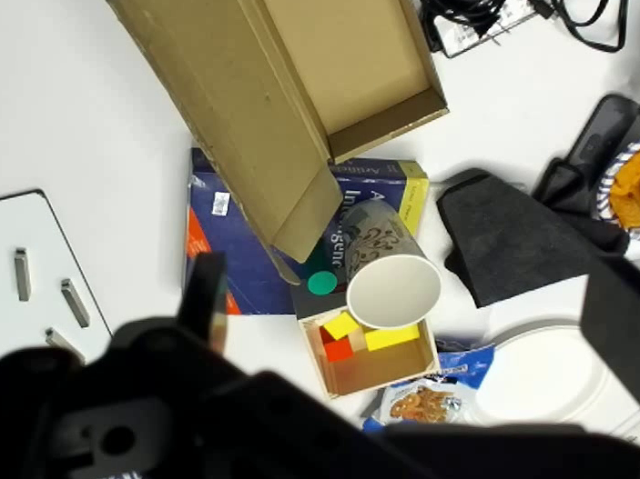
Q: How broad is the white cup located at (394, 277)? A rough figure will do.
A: 7 centimetres
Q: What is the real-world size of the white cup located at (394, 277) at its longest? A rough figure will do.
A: 12 centimetres
